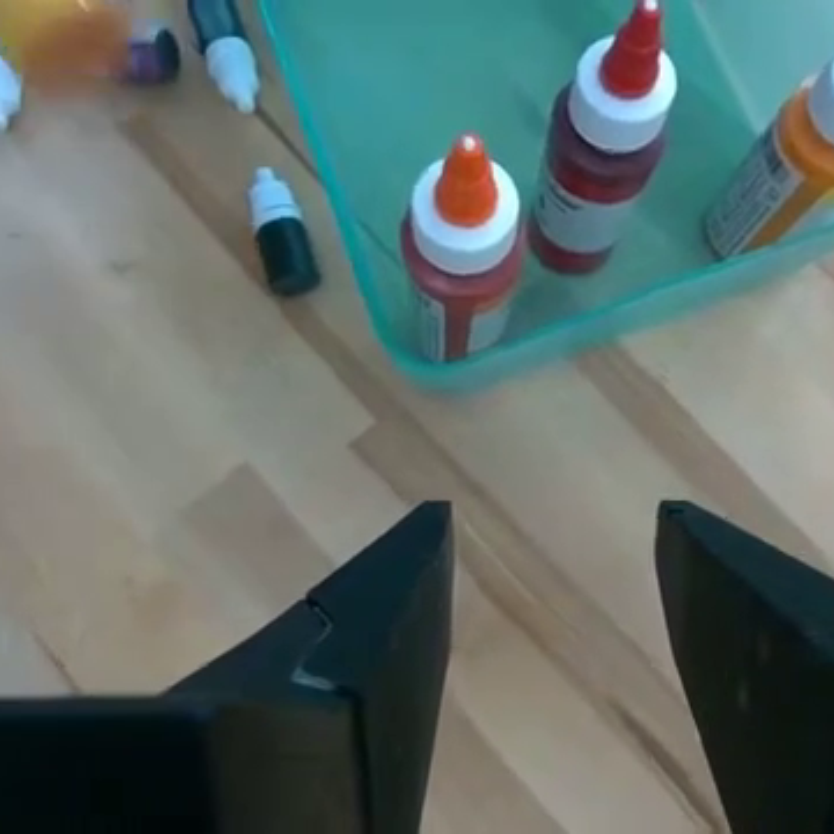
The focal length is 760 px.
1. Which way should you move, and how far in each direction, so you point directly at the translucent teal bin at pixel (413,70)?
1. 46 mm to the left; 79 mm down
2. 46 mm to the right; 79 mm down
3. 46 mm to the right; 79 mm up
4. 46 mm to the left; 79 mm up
4
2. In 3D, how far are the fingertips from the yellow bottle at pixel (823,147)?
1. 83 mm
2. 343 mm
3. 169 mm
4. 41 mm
3
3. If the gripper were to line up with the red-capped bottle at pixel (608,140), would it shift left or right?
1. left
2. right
2
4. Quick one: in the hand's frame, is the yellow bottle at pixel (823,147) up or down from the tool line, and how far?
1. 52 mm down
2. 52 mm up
2
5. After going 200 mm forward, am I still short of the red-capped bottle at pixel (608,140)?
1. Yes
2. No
2
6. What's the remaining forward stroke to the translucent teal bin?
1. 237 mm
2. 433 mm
1
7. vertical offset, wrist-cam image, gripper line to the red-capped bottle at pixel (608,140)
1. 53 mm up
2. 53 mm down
1
